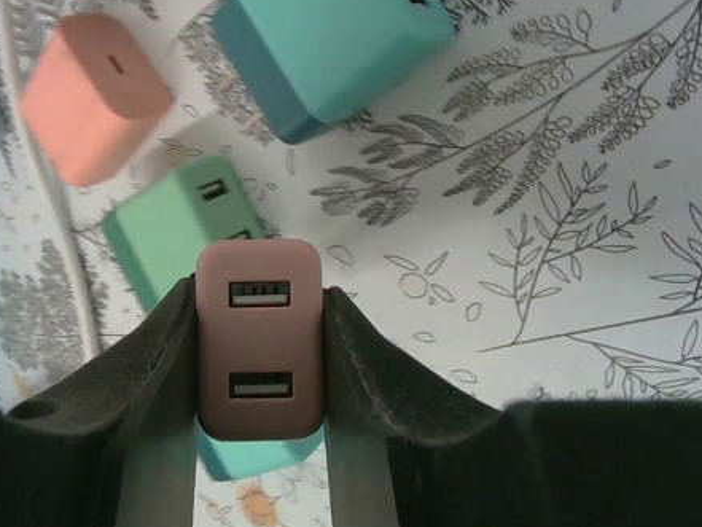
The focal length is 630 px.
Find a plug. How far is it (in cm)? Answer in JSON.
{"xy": [257, 338], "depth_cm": 12.4}
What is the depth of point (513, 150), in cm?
15.0
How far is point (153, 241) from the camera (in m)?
0.20
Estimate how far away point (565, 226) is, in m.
0.15
